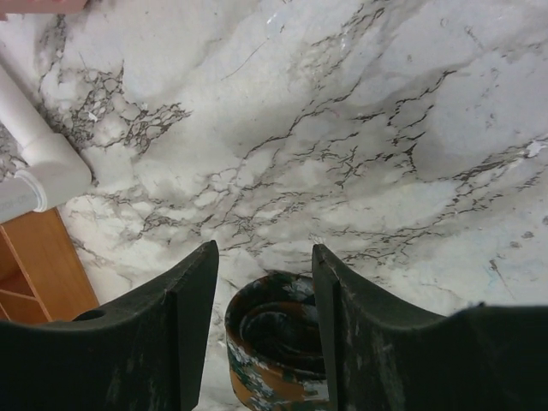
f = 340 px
What distance is pixel (80, 140) from the camera at? Measure in cm. Round it. Don't use digits.

twenty-seven centimetres

depth of pixel (419, 260)
Measure in cm. Round it. Don't use digits.

twenty centimetres

how far away is pixel (126, 41) from the camera in this shot
Measure in cm. Round it. Don't use digits.

twenty-one centimetres

Pixel (92, 137) — depth? Measure in cm. Round it. Don't use digits.

twenty-six centimetres

What depth would a depth sensor at the camera report for pixel (19, 291)? Measure in cm. Round it. Don't use digits.

thirty-three centimetres

How far into the scene is pixel (247, 199), counting from the camera? Measure in cm. Round it. Don't use digits.

twenty-three centimetres

